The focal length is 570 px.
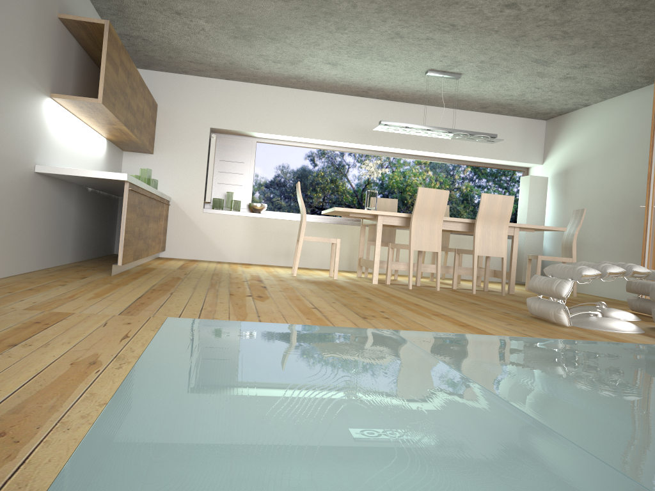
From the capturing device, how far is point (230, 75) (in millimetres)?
7424

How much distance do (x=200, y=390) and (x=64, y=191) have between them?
4.03m

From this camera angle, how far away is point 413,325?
311cm

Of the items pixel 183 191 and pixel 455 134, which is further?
pixel 183 191

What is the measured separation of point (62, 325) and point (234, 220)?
17.7 feet

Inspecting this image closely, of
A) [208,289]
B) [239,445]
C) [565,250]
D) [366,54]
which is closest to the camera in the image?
[239,445]

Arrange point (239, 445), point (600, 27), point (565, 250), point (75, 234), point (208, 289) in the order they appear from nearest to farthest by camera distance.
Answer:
point (239, 445) < point (208, 289) < point (600, 27) < point (75, 234) < point (565, 250)

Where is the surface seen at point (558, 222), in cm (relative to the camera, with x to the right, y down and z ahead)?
(322, -8, 791)

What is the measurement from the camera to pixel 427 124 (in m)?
8.14

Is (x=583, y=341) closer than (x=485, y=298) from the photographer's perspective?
Yes

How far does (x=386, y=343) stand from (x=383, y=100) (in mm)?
6026

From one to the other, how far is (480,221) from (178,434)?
4928 millimetres

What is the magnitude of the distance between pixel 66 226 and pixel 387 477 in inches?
187

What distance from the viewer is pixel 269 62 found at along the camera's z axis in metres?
6.70

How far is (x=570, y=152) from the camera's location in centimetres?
777

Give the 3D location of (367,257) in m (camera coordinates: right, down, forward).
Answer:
(0.49, 0.35, 6.91)

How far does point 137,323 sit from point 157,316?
216 millimetres

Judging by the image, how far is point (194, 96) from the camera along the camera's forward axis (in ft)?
24.9

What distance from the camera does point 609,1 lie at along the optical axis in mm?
4399

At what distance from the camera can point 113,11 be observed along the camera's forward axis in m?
5.47

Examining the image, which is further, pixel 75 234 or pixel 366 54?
pixel 366 54

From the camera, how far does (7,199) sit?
12.2 ft

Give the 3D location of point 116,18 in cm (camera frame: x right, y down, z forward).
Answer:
(-211, -210, 566)
